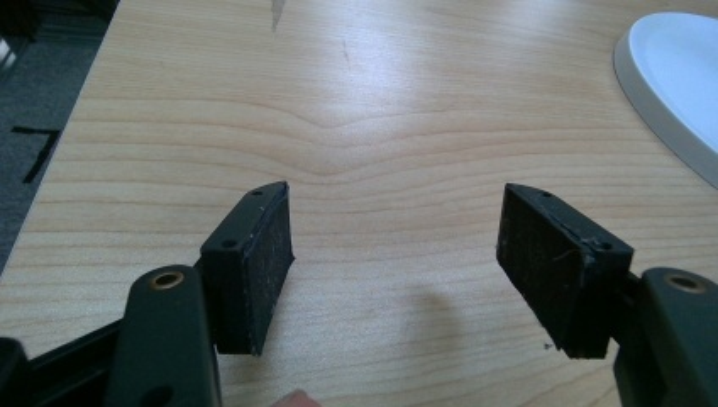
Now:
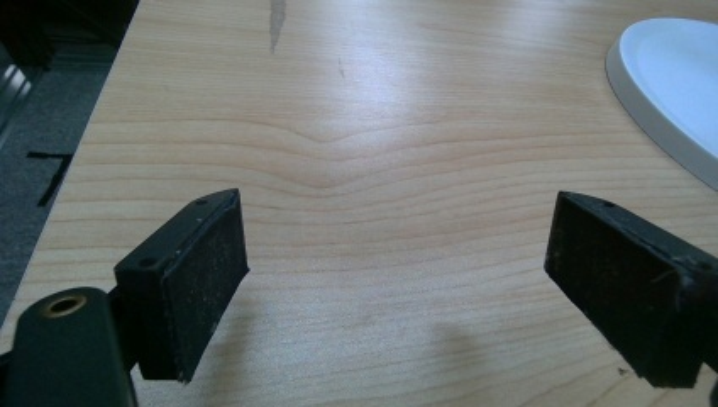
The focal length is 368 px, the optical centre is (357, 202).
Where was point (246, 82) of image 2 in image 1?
[246, 61]
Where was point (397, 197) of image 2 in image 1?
[401, 187]
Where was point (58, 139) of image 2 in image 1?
[45, 114]
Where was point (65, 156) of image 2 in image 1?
[52, 132]
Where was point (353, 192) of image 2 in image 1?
[356, 180]
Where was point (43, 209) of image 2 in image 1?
[29, 186]
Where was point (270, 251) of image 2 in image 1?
hidden
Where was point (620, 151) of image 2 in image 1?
[626, 148]
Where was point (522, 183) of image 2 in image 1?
[528, 177]
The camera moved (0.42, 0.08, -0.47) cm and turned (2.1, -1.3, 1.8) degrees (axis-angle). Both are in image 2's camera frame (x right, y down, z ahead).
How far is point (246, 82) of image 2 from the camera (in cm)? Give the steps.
Same point in image 1: (246, 61)
Lens distortion: small
With the camera's turn undone = (246, 61) rotated by (-2.1, 1.3, -1.8) degrees = (252, 80)
Disparity in x = 252 − 246 = 6 px, too small to triangulate
Estimated depth ≈ 17.2 cm
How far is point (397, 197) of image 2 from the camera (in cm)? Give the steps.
Same point in image 1: (401, 187)
Lens distortion: small
With the camera's turn undone = (401, 187) rotated by (-2.1, 1.3, -1.8) degrees = (409, 199)
Disparity in x = 409 − 397 = 12 px
Pixels from centre = 409 − 357 = 52 px
Depth = (focal length × move right − pixels from centre × move ahead) / disparity = (368 × 0.42 − 52 × (-0.47)) / 12 = (154.56 − (-24.44)) / 12 = 179 / 12 = 14.9 cm
